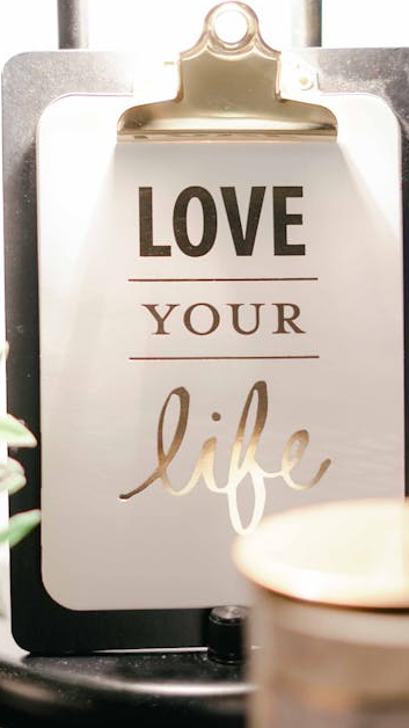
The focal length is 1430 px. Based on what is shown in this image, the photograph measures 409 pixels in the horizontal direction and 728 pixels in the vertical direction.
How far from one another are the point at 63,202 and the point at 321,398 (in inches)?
6.1

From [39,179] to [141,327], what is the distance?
0.28 ft

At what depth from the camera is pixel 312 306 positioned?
689mm

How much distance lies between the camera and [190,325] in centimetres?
68

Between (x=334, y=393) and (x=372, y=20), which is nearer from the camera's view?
(x=334, y=393)

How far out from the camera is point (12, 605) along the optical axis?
679 mm

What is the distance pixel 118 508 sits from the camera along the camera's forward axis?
679 mm

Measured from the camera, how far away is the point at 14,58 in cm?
67

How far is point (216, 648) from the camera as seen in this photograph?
26.2 inches

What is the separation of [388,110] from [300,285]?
10cm

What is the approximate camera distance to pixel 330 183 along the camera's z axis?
2.25 feet

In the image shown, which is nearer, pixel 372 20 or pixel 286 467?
pixel 286 467

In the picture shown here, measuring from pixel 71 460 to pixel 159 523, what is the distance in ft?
0.17

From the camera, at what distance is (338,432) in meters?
0.69

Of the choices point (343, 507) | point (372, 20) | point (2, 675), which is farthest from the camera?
point (372, 20)

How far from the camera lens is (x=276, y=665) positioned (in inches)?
18.4

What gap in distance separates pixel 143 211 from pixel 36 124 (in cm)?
7

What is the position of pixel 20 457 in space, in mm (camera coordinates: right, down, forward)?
(-88, 45, 681)

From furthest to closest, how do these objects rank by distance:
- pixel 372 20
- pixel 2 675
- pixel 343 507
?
1. pixel 372 20
2. pixel 2 675
3. pixel 343 507

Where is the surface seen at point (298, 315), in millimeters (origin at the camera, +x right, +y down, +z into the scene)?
(45, -23, 687)

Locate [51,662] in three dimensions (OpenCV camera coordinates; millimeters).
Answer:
(-71, 138, 663)

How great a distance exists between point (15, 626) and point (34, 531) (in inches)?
1.8

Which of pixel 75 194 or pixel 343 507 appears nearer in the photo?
pixel 343 507
